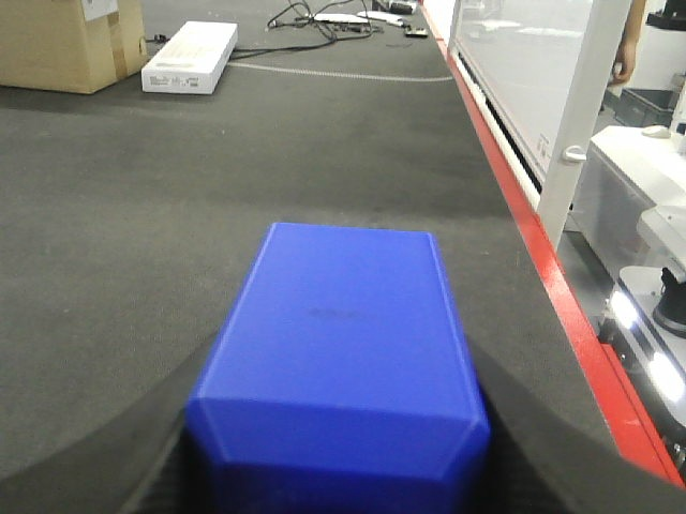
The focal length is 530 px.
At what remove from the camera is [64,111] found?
964 mm

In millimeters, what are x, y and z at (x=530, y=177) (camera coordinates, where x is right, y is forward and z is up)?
(303, 862, 101)

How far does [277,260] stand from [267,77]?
1232 millimetres

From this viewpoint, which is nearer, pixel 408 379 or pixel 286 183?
pixel 408 379

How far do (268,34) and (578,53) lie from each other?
127.1cm

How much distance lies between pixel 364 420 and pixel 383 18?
7.513ft

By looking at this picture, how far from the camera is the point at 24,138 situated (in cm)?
84.3

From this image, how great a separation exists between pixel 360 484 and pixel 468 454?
17 mm

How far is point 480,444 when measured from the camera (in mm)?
84

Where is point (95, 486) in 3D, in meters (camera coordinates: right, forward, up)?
(-0.031, 0.068, -0.031)

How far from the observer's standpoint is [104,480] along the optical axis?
70 millimetres

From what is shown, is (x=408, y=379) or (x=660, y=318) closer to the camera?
(x=408, y=379)

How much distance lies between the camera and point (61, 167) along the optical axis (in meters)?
0.758

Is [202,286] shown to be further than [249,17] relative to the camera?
No

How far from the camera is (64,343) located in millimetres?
455

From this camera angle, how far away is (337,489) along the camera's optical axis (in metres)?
0.083

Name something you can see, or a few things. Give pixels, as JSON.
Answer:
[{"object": "glass partition", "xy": [503, 65]}]

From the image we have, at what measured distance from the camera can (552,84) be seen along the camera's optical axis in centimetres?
75.3
